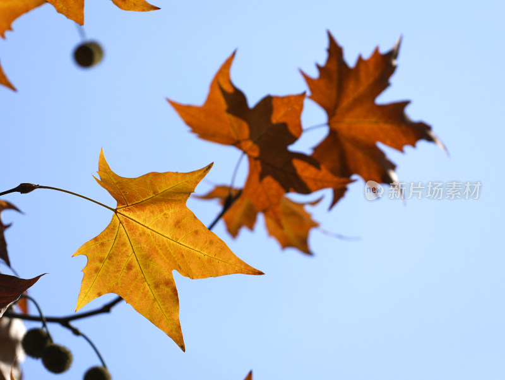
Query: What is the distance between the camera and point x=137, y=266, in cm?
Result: 48.6 centimetres or so.
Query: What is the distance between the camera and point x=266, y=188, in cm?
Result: 61.3 centimetres or so.
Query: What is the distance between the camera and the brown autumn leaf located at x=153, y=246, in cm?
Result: 48.6 centimetres or so.
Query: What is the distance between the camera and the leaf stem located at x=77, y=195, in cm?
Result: 44.7 centimetres or so.
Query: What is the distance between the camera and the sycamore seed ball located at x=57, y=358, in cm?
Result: 55.8 centimetres or so.
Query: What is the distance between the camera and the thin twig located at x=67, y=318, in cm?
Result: 55.1 centimetres or so.
